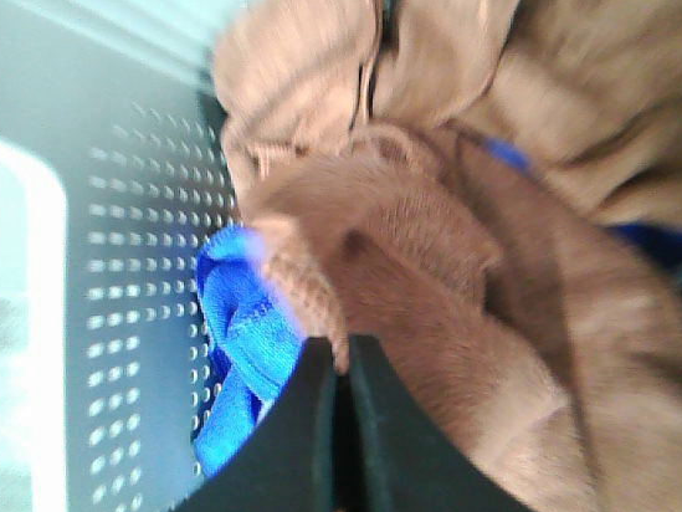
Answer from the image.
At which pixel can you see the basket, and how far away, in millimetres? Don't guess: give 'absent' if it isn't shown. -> (128, 234), 240 millimetres
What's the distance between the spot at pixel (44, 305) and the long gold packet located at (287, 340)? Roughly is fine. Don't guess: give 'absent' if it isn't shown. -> absent
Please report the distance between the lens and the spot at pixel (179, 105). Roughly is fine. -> approximately 268 millimetres
